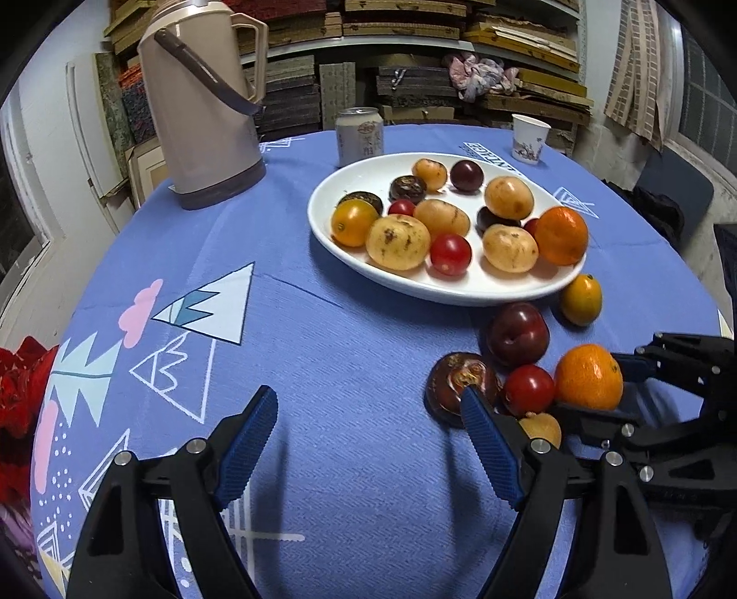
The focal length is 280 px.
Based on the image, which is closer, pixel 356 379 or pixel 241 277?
pixel 356 379

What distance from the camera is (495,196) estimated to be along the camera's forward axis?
0.662 ft

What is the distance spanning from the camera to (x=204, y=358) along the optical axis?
178 millimetres

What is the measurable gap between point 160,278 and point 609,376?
1.276 feet

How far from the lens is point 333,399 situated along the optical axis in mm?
158

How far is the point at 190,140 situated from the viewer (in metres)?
0.27

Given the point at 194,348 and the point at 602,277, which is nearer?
the point at 194,348

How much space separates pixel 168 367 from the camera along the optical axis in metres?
0.17

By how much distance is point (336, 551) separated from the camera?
102 millimetres

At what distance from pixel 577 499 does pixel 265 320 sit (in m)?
0.24

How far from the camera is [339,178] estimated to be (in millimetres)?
277

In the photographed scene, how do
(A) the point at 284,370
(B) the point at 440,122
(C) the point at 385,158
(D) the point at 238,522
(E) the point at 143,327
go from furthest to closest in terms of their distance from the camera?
(B) the point at 440,122
(C) the point at 385,158
(E) the point at 143,327
(A) the point at 284,370
(D) the point at 238,522

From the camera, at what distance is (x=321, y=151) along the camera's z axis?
430mm

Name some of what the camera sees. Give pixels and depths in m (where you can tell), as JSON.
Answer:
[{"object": "yellow-orange citrus", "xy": [581, 300], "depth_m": 0.161}, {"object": "drink can", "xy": [359, 136], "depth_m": 0.318}, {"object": "dark plum", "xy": [518, 334], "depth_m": 0.143}, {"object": "white plate", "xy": [502, 290]}, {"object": "brown water chestnut", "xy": [461, 380]}, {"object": "tan thermos jug", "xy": [203, 97], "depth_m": 0.234}]

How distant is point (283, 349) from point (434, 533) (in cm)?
14.4

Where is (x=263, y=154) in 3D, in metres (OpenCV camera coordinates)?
(-0.206, -0.308, 0.457)

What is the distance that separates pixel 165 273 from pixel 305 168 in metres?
0.26

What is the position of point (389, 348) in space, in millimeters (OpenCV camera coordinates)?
(12, 22, 179)
